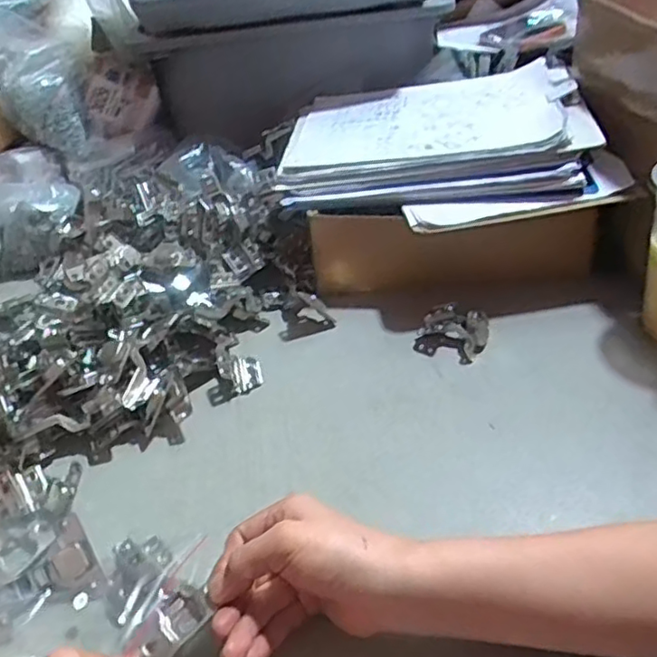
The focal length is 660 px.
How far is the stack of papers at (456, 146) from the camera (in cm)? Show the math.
Endpoints: (279, 184), (598, 126)
Actual size ~ 35.7 cm
Size in the image = sqrt((598 - 279)**2 + (184 - 126)**2) = 324 px
Depth = focal length * actual size / size in the image = 660 * 35.7 / 324 = 72.7 cm
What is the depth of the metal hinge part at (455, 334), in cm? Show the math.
Endpoints: (421, 326), (487, 343)
Actual size ~ 6.7 cm
Size in the image = sqrt((487 - 421)**2 + (343 - 326)**2) = 68 px
Depth = focal length * actual size / size in the image = 660 * 6.7 / 68 = 65.0 cm
